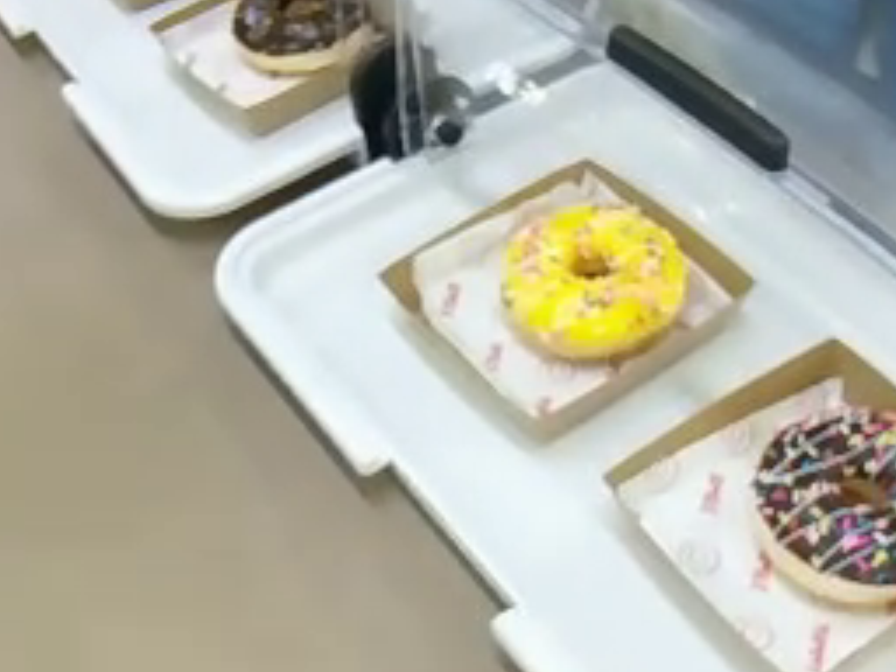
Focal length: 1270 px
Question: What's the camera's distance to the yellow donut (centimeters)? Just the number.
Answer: 65

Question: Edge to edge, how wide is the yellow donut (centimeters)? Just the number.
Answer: 9

